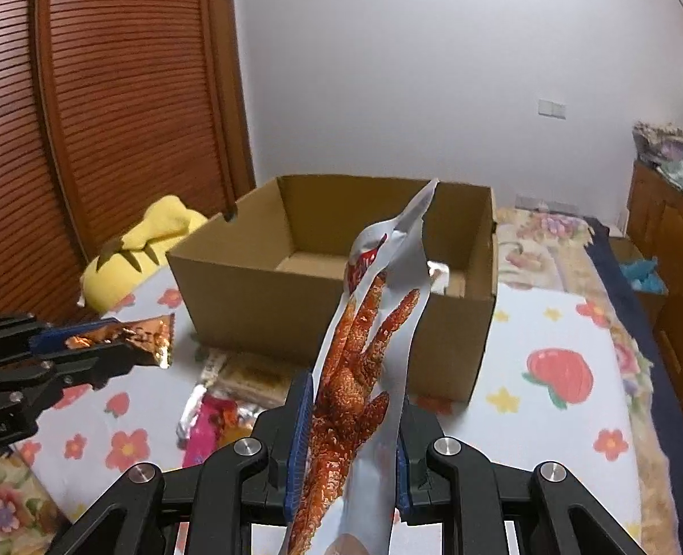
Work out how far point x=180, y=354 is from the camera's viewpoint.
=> 14.8 inches
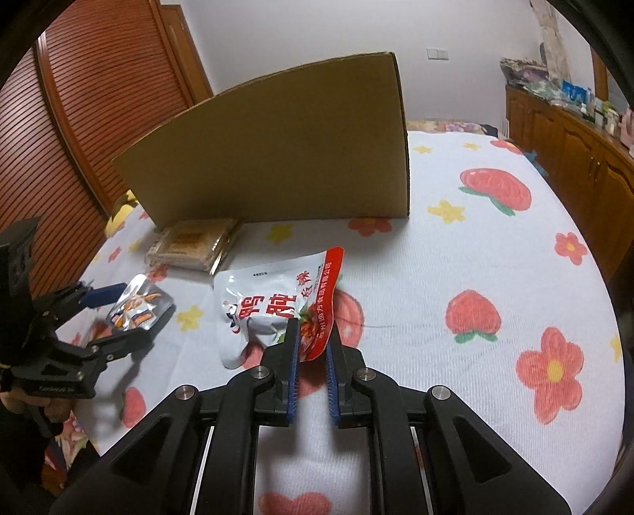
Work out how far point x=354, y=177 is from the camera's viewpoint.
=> 6.4 inches
